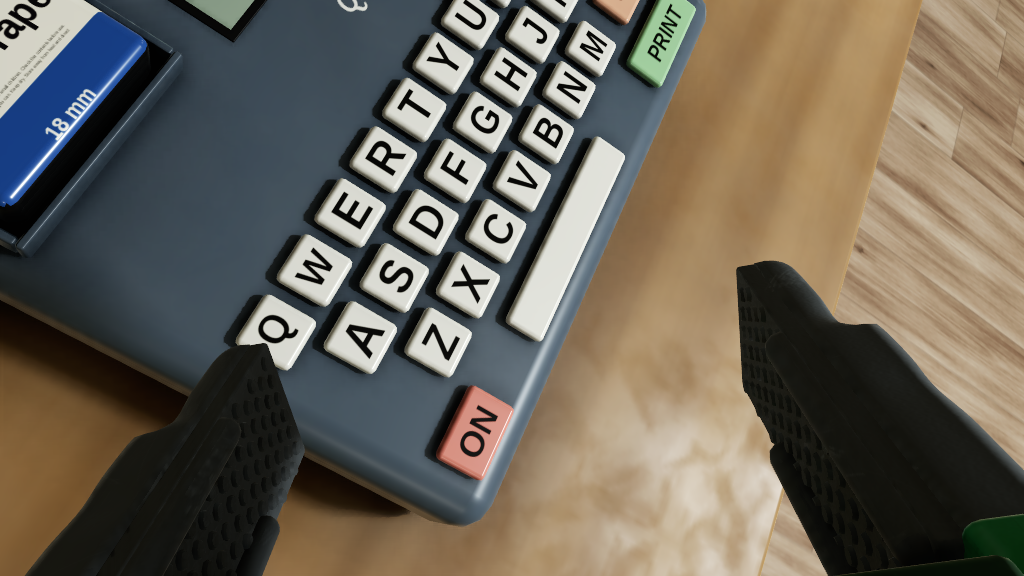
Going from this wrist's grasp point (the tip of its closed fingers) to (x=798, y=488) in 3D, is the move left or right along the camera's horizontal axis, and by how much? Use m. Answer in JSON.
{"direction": "right", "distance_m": 0.047}

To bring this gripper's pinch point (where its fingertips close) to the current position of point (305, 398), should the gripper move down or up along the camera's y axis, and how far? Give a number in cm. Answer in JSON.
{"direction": "down", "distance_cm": 2.0}

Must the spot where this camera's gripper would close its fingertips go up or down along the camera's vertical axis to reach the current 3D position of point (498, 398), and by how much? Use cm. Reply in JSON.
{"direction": "down", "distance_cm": 2.4}

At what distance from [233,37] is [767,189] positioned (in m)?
0.282

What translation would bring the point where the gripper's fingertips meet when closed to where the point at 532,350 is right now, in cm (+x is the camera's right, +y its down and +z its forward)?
(0.8, 0.7, 11.7)

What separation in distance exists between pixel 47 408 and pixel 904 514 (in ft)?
0.863

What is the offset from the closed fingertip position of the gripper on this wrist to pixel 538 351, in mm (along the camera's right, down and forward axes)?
(11, 8, 118)

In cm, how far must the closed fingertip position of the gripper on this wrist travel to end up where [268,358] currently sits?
4.9

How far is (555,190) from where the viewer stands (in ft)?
0.950

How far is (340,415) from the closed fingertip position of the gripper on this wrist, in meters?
0.104

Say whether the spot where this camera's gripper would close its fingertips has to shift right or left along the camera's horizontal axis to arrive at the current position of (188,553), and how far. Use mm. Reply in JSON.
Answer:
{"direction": "left", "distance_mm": 47}

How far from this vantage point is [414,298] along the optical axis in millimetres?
253

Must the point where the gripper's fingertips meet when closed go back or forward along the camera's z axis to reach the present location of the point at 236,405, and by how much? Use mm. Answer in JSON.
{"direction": "back", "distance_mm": 21}

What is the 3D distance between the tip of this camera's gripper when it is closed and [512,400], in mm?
113

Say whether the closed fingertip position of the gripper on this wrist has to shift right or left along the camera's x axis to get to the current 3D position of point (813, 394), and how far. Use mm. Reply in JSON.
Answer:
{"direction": "right", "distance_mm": 43}

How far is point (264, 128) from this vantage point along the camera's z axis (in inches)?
9.81

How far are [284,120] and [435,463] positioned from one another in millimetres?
128

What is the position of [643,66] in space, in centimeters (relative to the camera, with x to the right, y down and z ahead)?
(5.7, -9.5, 31.5)

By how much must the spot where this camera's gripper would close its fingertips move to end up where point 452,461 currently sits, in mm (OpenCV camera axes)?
(-19, 42, 91)

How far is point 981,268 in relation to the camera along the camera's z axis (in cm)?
180.8
